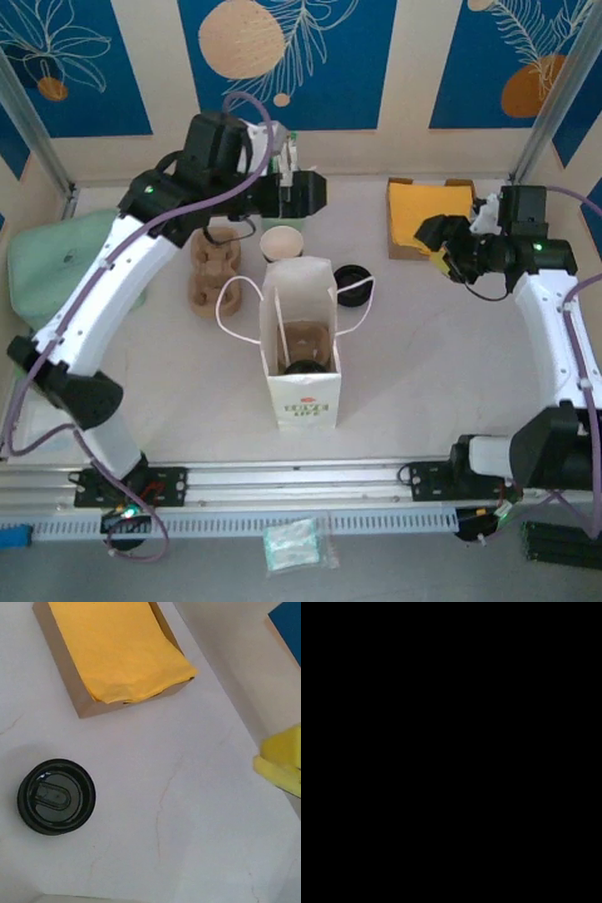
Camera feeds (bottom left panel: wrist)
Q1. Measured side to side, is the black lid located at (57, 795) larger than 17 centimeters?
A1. nope

